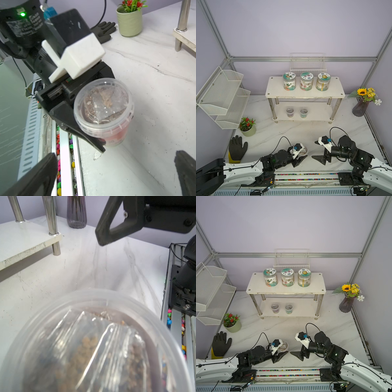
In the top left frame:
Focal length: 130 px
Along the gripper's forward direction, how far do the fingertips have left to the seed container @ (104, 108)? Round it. 6 cm
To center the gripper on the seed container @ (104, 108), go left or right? left
